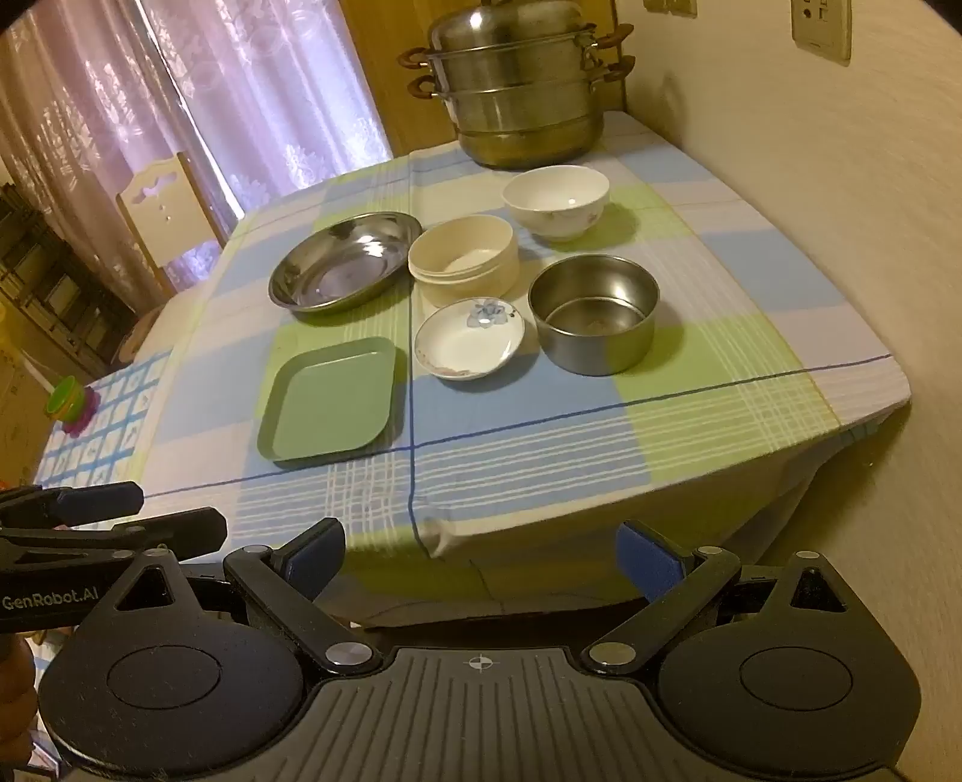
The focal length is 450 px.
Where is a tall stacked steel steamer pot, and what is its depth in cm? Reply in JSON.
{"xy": [519, 83], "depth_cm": 51.9}
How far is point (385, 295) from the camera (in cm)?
51.7
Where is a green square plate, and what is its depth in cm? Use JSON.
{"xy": [330, 400], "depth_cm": 42.5}
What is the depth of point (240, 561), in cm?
7.9
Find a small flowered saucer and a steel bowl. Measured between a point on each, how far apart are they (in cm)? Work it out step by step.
Small flowered saucer: pixel (469, 338), depth ≈ 43.3 cm
Steel bowl: pixel (592, 314), depth ≈ 41.5 cm
Offset across the image ≈ 12.0 cm
Depth offset = 43.3 - 41.5 = 1.8 cm
Total distance = √(offset across the image² + depth offset²) = √(12.0² + 1.8²) = 12.1 cm
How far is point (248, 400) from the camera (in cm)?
45.8
